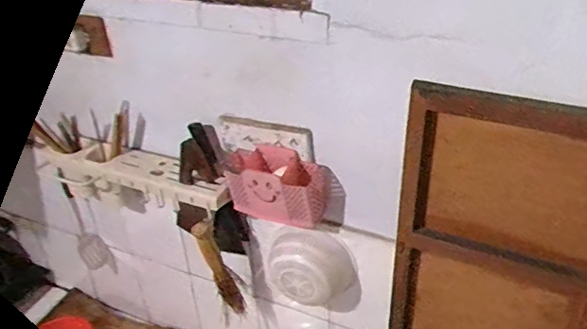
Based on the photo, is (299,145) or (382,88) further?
(299,145)

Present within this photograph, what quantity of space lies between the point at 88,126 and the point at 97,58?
0.665 ft

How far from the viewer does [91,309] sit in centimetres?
160.2

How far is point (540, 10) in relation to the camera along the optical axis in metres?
0.744

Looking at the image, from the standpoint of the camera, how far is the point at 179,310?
1.579m

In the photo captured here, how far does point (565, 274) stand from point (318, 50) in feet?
1.842

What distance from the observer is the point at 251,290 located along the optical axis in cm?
133.5

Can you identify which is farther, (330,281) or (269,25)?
(330,281)

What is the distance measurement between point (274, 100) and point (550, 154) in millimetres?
521

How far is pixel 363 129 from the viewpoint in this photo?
39.93 inches

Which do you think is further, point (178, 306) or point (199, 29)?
point (178, 306)

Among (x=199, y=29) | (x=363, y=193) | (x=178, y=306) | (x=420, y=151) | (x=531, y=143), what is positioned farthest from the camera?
(x=178, y=306)

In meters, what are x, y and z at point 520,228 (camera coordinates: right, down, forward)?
(0.381, 0.107, 0.882)

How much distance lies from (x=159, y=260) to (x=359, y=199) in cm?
66.7

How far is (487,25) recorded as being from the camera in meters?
0.778

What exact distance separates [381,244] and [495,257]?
259 mm

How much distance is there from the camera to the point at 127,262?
1.541m

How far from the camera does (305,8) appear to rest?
2.950ft

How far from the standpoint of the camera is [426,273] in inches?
40.62

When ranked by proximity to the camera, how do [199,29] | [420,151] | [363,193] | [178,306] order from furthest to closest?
[178,306]
[363,193]
[199,29]
[420,151]

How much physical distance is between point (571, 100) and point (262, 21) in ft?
1.659

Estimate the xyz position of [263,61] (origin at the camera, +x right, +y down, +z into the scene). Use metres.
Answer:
(-0.056, -0.193, 0.988)

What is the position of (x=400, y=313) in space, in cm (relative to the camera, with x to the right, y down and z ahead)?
(22.8, 31.6, 111.1)
